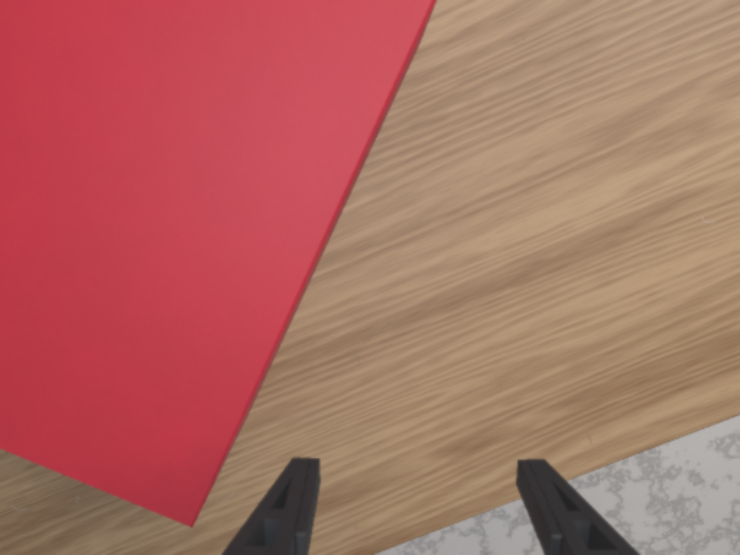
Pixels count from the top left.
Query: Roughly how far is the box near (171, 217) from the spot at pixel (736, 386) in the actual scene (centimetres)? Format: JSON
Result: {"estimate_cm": 24}
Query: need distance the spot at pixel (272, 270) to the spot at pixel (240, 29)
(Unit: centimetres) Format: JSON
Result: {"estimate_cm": 6}
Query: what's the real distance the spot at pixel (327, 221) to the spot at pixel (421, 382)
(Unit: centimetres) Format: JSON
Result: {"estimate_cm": 12}
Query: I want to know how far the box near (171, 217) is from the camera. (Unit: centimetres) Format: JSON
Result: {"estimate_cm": 15}
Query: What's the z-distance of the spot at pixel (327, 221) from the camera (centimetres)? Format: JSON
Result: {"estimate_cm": 15}
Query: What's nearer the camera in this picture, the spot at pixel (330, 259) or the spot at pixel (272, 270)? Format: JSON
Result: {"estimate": "spot at pixel (272, 270)"}
